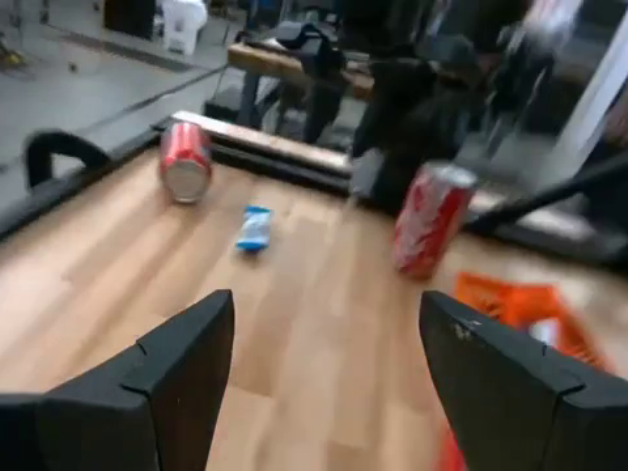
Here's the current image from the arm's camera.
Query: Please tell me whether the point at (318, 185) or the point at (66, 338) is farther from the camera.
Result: The point at (318, 185).
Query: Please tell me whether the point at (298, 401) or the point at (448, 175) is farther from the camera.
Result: The point at (448, 175).
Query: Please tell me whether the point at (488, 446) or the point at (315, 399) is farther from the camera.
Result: The point at (315, 399).
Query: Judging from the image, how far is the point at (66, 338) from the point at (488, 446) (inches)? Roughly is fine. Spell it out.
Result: Thirteen inches.
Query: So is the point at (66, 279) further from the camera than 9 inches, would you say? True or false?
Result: True.
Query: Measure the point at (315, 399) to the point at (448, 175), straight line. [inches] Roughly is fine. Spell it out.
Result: Ten inches.
